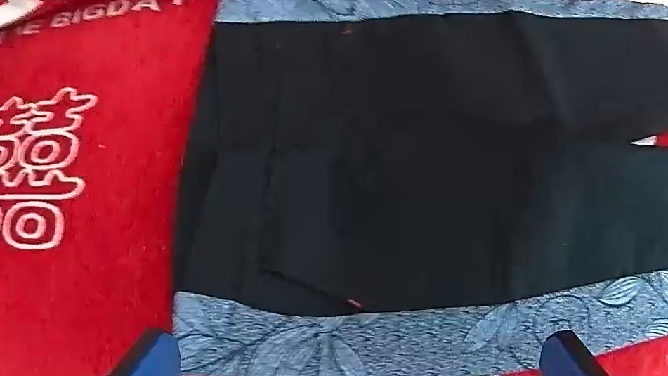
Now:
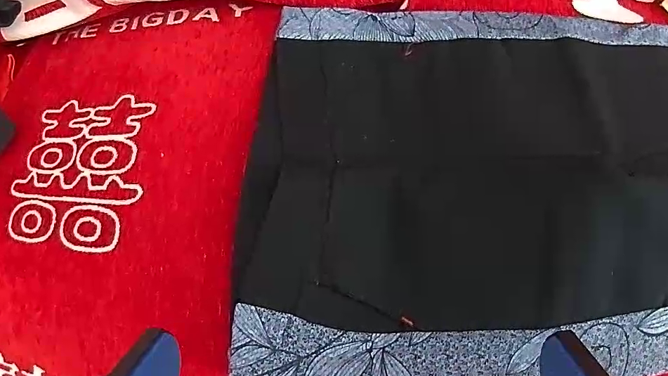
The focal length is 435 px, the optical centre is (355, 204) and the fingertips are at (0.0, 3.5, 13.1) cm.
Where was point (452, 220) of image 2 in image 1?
[399, 195]
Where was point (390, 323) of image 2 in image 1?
[337, 306]
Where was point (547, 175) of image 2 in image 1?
[496, 146]
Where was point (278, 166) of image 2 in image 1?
[215, 152]
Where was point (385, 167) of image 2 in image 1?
[328, 147]
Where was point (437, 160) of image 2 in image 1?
[380, 136]
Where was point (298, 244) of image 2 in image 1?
[238, 228]
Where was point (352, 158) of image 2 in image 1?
[291, 140]
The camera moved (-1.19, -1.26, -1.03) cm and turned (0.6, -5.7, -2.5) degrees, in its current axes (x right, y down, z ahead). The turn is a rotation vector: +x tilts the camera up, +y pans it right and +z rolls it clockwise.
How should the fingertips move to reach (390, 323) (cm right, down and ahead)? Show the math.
Match in image 1: (337, 306)
Lens distortion: too large to triangulate
Estimated depth ~ 30.0 cm
Right of the camera ~ 2.5 cm
Down from the camera ~ 8.4 cm
Offset = (right, down, depth) - fingertips = (2.5, 8.4, 30.0) - (0.0, 3.5, 13.1) = (2.5, 4.9, 16.9) cm
Between the fingers? no
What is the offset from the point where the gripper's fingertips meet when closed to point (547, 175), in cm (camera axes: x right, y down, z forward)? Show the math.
Match in image 1: (496, 146)
Lens distortion: large, but it mostly cancels out here
Without the rotation = (496, 146) rotated by (-0.6, 5.7, 2.5) degrees = (548, 156)
Shift in y = 156 - 175 = -19 px
Pixels from centre = 156 - 204 = -48 px
Depth = (focal length * move down - pixels from centre * move ahead) / shift = (435 * (-1.26) - (-48) * (-1.03)) / (-19) = (-548.1 - 49.44) / (-19) = -597.54 / (-19) = 31.4 cm
Right of the camera ~ 14.9 cm
Down from the camera ~ -2.2 cm
Offset = (right, down, depth) - fingertips = (14.9, -2.2, 31.4) - (0.0, 3.5, 13.1) = (14.9, -5.7, 18.3) cm
Between the fingers? no
